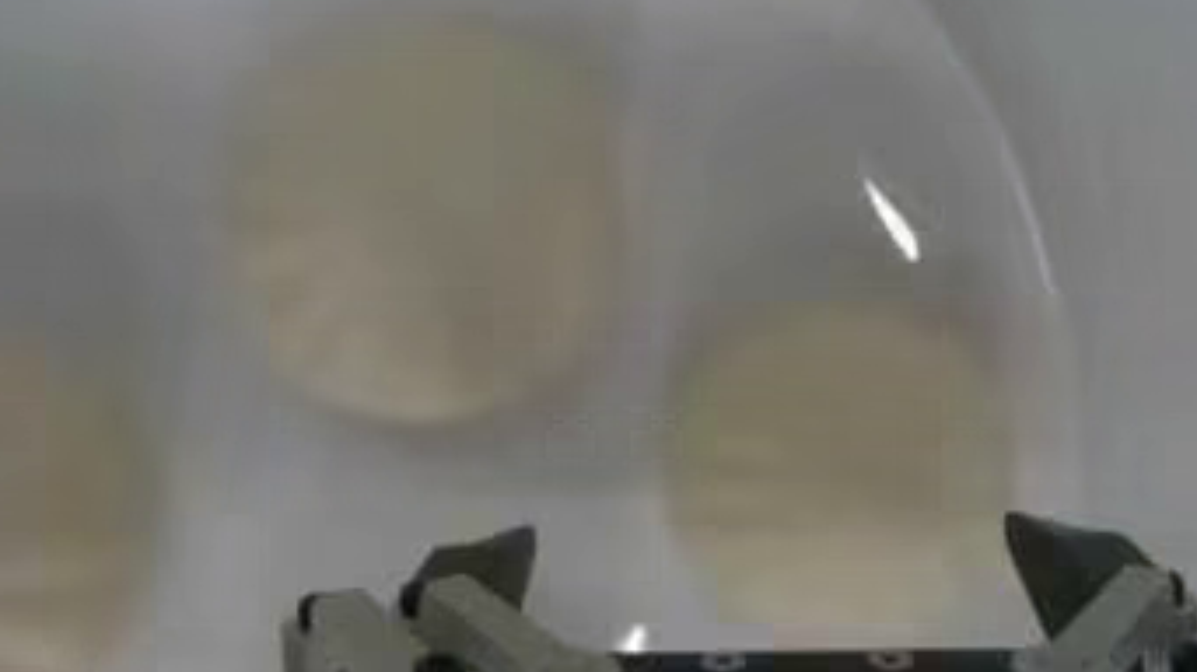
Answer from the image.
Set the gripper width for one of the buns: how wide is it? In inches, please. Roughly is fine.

The width across one of the buns works out to 3 in.

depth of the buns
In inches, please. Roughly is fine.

From the lens, the buns are about 10 in away.

